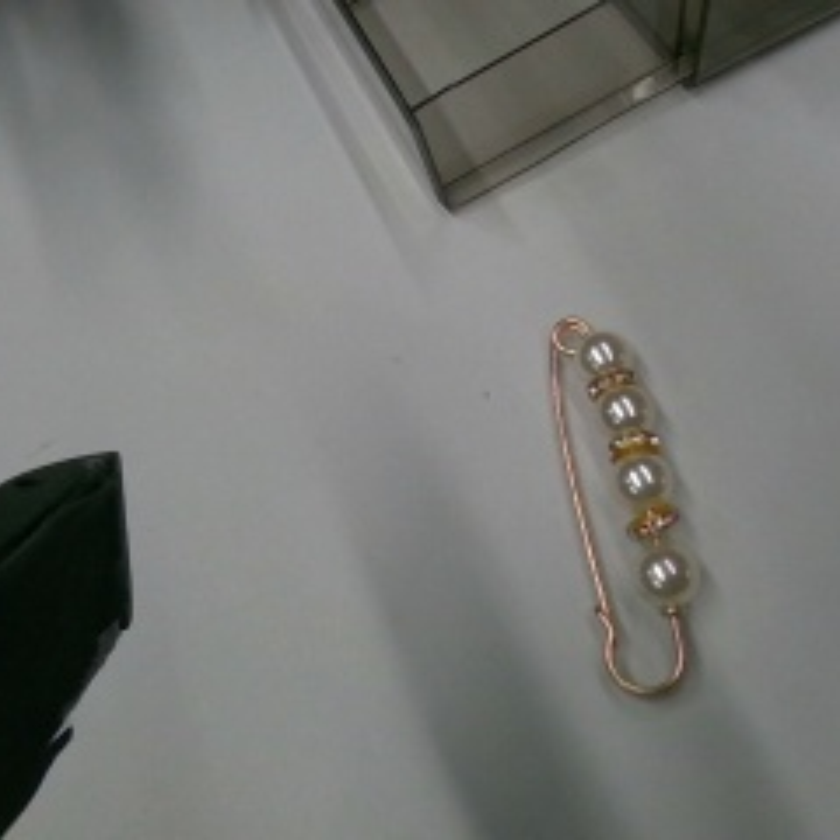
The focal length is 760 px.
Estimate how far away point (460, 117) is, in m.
0.162
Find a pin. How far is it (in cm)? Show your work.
Pixel: (589, 348)
Edge pixels: (587, 325), (667, 691)
Apparent size = √((667 − 587)² + (691 − 325)²) = 375 px
True size ≈ 7.3 cm
Depth = focal length × true size / apparent size = 760 × 7.3 / 375 = 14.8 cm
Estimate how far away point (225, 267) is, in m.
0.188
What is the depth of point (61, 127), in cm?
22.1
